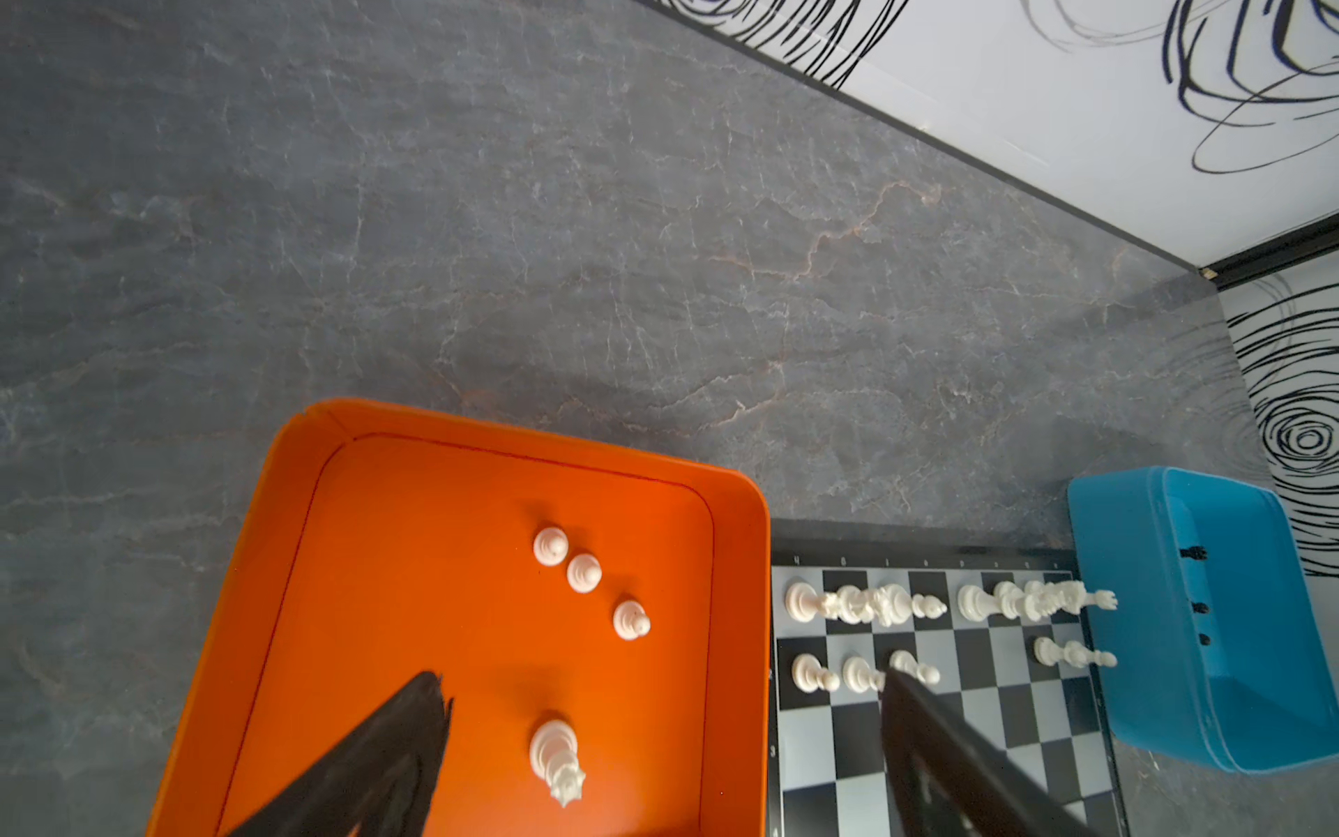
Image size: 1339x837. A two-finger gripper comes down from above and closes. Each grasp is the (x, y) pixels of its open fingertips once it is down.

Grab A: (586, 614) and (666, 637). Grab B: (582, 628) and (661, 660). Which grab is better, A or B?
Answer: A

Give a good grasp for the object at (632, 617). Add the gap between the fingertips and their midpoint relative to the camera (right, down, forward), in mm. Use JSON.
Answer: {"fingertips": [[585, 620], [669, 621]], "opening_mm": 41, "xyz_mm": [-17, 85, 220]}

